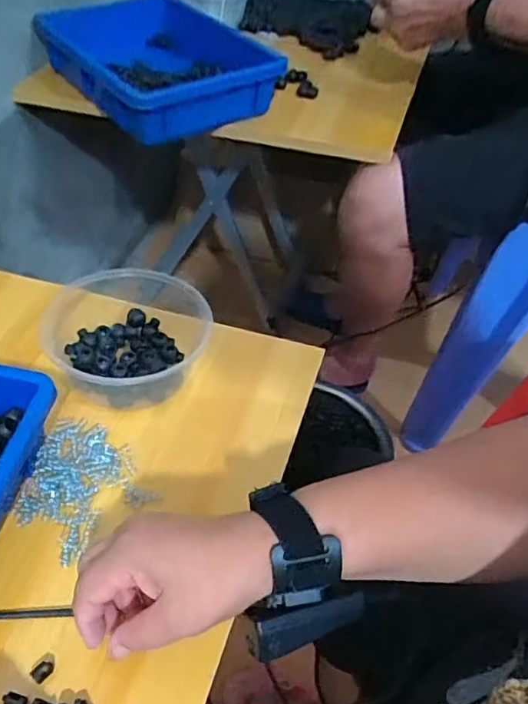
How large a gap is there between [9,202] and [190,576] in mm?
788

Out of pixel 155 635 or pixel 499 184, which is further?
pixel 499 184

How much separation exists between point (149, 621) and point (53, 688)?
8.9 centimetres

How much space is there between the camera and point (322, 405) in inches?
39.76

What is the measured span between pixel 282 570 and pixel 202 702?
0.364 ft

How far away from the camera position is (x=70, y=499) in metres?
0.375

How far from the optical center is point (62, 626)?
0.302 meters

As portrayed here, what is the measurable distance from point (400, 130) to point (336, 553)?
0.660m

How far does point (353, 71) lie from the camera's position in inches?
35.56

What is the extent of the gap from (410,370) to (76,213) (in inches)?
26.82

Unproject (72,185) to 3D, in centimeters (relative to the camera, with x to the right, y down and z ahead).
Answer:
(-34.1, -26.8, 102.4)

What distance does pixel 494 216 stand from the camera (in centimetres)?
94.0

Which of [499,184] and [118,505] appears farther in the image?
[499,184]

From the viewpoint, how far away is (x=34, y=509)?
361mm

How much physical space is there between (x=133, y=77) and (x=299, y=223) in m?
0.510

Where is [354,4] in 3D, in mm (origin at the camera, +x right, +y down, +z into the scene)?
(106, -458, 1001)

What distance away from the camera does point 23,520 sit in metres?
0.356

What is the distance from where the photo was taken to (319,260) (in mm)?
1355

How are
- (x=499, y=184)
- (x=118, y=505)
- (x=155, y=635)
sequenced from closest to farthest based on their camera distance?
(x=155, y=635), (x=118, y=505), (x=499, y=184)

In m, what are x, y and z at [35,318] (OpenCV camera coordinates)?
(-0.217, -0.028, 0.518)

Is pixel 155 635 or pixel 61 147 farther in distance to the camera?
pixel 61 147

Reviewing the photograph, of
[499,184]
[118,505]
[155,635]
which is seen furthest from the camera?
[499,184]

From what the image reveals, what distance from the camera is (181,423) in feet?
1.480
